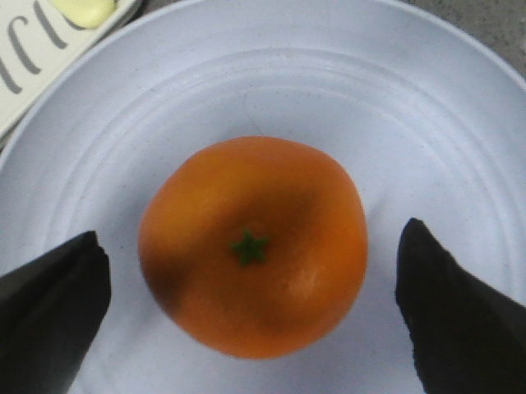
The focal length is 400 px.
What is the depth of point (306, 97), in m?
0.184
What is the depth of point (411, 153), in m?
0.177
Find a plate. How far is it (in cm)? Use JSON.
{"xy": [373, 82], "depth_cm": 17.7}
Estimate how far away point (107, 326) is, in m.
0.165
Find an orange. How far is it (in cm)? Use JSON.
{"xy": [252, 234], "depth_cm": 11.1}
